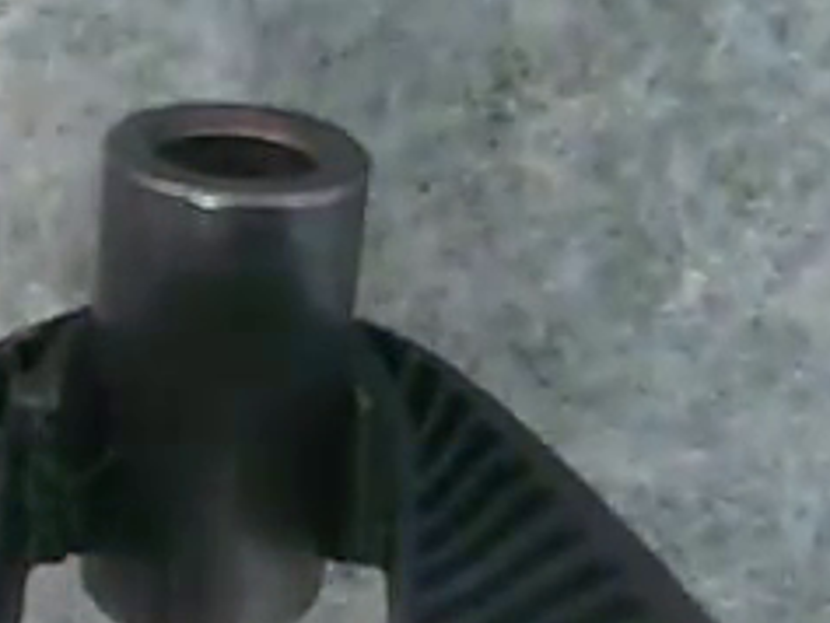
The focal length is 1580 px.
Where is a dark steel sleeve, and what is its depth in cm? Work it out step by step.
Pixel: (215, 379)
Edge pixels: (86, 364), (348, 384)
Span in pixels = √((348 - 86)² + (384 - 364)²) = 263 px
Actual span ≈ 2.0 cm
Depth = focal length · actual span / span in pixels = 1580 · 2.0 / 263 = 12.0 cm
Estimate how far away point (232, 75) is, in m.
0.141
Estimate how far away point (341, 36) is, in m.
0.142
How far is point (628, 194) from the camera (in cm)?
14.4
